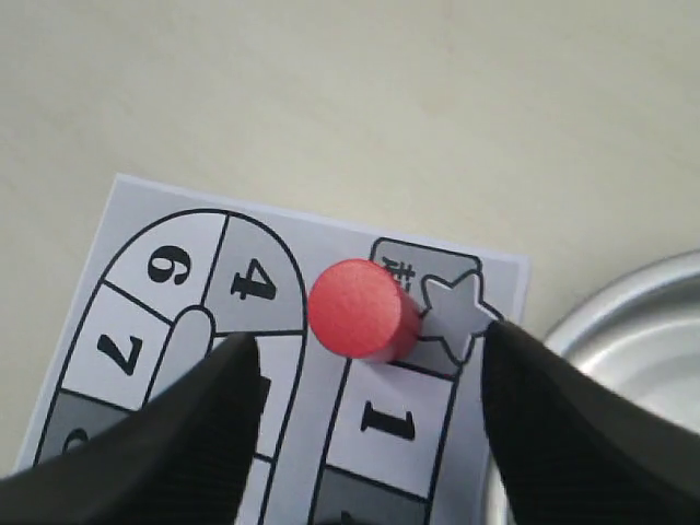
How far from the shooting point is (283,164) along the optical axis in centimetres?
26.7

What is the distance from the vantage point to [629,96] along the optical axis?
9.27 inches

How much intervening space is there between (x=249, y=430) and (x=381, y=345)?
0.248 feet

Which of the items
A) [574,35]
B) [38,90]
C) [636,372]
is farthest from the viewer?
[38,90]

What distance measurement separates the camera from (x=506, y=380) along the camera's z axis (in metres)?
0.10

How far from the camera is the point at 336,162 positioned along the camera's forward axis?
0.26 meters

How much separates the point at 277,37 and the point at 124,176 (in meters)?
0.11

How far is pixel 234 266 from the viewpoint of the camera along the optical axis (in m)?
0.26

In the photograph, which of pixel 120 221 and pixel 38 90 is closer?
pixel 120 221

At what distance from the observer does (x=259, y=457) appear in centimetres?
23.4

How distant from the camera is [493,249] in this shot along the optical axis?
0.23 m

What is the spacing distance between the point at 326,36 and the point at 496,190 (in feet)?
0.40

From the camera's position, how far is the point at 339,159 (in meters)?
0.26

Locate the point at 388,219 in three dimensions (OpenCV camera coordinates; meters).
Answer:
(0.018, -0.010, 0.247)

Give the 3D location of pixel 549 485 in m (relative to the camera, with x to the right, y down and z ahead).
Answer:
(0.031, 0.037, 0.084)

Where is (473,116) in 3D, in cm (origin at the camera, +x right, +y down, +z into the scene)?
(5.7, -5.8, 25.0)

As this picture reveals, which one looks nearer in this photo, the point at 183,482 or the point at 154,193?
the point at 183,482

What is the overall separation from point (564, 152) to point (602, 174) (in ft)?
0.06

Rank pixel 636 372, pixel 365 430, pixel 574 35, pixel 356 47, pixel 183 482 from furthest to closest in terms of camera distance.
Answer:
1. pixel 356 47
2. pixel 574 35
3. pixel 365 430
4. pixel 636 372
5. pixel 183 482

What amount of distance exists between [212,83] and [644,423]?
267 mm

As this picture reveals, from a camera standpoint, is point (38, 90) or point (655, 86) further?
point (38, 90)

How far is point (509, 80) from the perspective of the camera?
0.25 meters

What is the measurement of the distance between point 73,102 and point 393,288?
23.3 centimetres
